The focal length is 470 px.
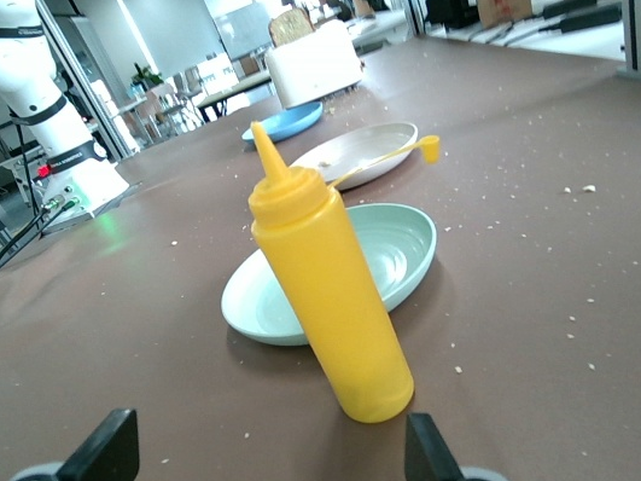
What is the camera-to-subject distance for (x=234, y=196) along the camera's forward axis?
2.572 ft

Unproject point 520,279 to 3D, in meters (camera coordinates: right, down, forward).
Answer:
(0.144, 0.028, 0.338)

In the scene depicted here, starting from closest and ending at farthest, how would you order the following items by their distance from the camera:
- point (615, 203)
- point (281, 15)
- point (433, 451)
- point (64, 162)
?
point (433, 451), point (615, 203), point (64, 162), point (281, 15)

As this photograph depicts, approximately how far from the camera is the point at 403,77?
112.4cm

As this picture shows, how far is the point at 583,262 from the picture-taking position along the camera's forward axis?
1.082 ft

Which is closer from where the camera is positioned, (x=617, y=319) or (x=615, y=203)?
(x=617, y=319)

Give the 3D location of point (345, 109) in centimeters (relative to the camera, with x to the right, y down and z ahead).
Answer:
(5.6, -29.1, 105.1)

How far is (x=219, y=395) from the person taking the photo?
0.35 meters

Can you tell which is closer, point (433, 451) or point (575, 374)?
point (433, 451)

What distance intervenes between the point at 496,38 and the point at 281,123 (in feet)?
1.86

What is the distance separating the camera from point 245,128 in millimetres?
1319

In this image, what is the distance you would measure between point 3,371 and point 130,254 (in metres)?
0.25

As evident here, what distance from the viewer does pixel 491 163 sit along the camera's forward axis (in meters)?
0.53

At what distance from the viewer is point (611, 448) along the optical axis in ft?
0.70

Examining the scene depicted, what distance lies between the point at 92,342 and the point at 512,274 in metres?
0.43

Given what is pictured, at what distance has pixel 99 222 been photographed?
98.1 centimetres

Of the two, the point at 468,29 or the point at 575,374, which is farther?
the point at 468,29

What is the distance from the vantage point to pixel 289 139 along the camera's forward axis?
39.65 inches

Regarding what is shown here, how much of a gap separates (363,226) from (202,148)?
962 millimetres

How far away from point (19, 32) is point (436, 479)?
1317 mm

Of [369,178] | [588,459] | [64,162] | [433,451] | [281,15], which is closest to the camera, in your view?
[433,451]

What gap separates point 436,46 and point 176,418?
4.208ft

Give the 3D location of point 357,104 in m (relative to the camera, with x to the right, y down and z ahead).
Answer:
(0.083, -0.304, 1.058)
